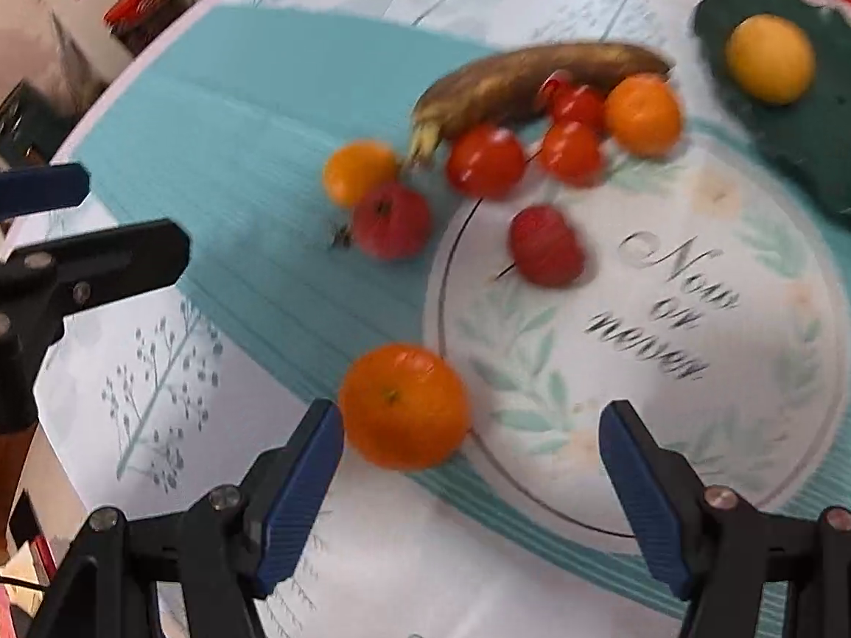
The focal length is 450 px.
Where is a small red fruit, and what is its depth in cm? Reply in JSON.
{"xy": [544, 246], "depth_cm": 16.7}
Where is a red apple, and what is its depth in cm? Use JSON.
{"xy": [391, 220], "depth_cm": 17.8}
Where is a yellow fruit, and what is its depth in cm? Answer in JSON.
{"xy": [770, 58], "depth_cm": 18.1}
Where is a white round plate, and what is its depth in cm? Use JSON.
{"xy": [726, 407], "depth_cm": 15.7}
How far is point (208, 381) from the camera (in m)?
0.186
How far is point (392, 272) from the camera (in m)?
0.198
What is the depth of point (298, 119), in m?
0.249
